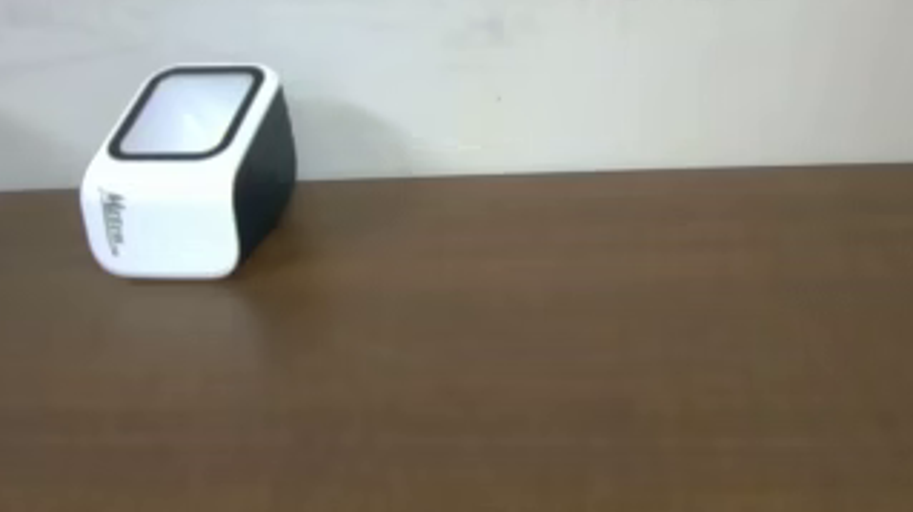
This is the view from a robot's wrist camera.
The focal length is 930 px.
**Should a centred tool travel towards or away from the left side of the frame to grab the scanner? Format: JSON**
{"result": "towards"}

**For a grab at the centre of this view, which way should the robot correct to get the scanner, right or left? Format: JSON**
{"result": "left"}

